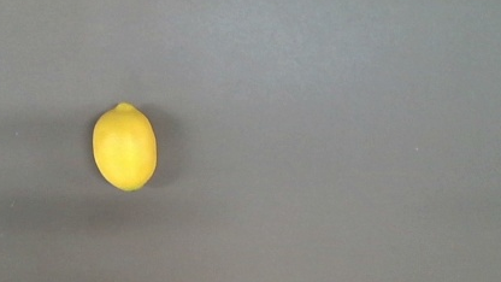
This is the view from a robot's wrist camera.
Measured across, the lemon comes to 6.4 cm.
Relative to the camera, the lemon sits at a depth of 46.4 cm.
